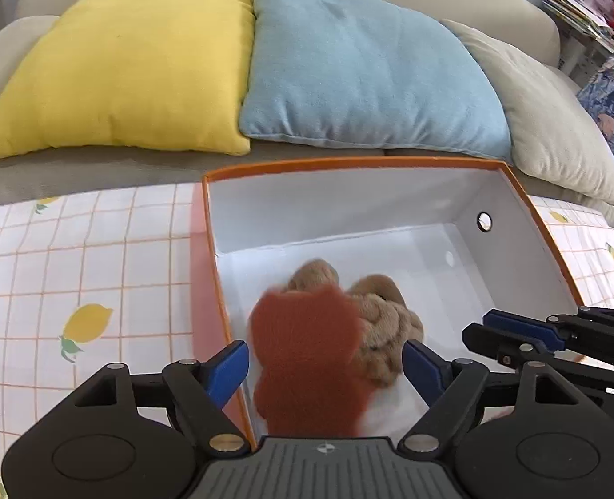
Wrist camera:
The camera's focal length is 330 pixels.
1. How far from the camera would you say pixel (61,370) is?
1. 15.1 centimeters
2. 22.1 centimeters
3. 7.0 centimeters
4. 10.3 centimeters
2.
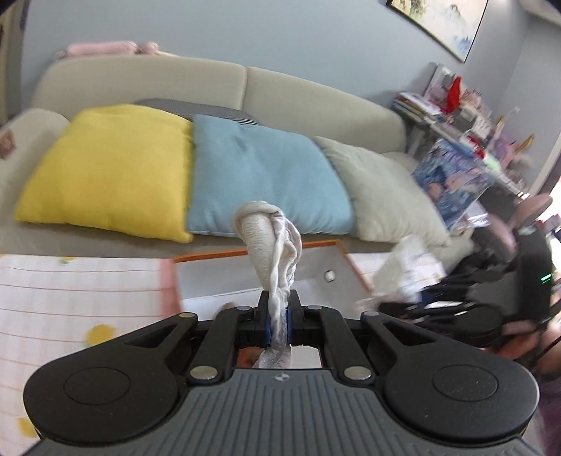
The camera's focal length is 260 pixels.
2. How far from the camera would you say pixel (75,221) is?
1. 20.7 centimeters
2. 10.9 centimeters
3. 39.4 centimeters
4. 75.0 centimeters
3.
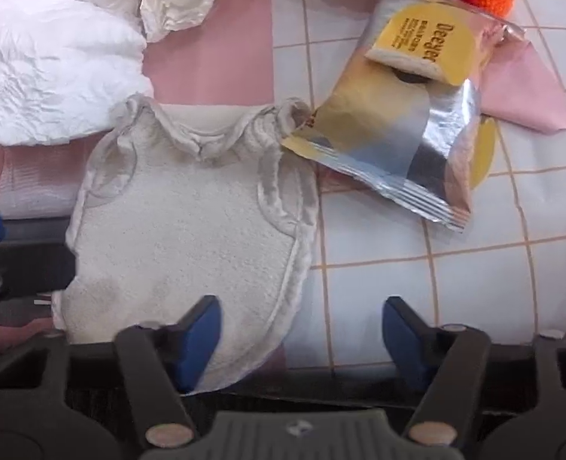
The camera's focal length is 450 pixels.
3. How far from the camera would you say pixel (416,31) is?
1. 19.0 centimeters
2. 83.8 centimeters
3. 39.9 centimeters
1.
